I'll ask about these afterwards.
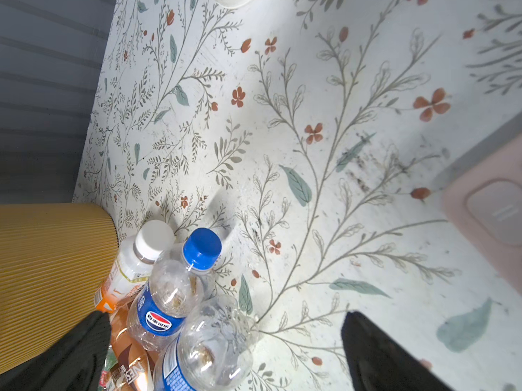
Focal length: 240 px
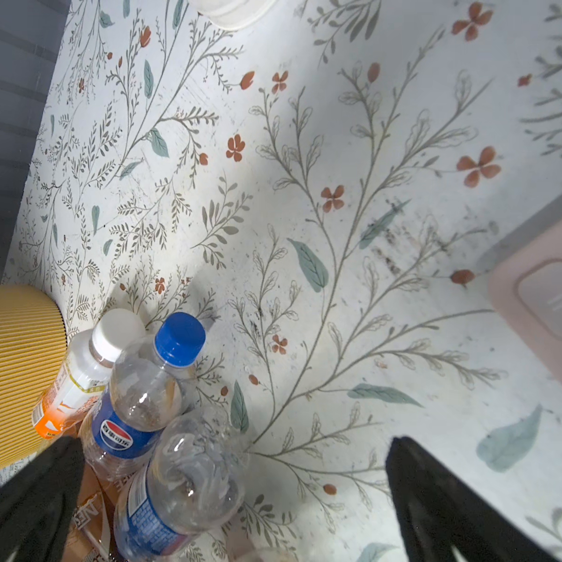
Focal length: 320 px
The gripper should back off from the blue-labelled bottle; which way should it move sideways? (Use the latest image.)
Right
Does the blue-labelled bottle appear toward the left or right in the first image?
Left
